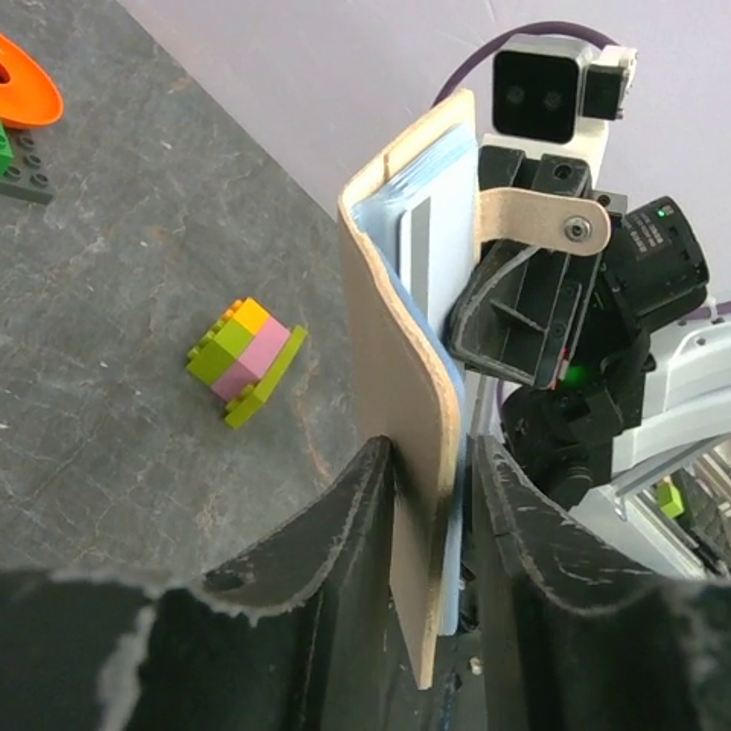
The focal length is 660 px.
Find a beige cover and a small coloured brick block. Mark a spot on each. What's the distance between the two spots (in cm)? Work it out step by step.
Beige cover: at (408, 410), depth ≈ 13.5 cm
Small coloured brick block: at (242, 373), depth ≈ 41.1 cm
Offset across the image ≈ 11.7 cm
Depth offset = 41.1 - 13.5 = 27.6 cm
Total distance = sqrt(offset across the image^2 + depth offset^2) = sqrt(11.7^2 + 27.6^2) = 30.0 cm
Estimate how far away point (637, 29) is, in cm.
62.9
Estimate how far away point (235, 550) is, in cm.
8.5
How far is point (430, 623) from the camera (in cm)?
14.6
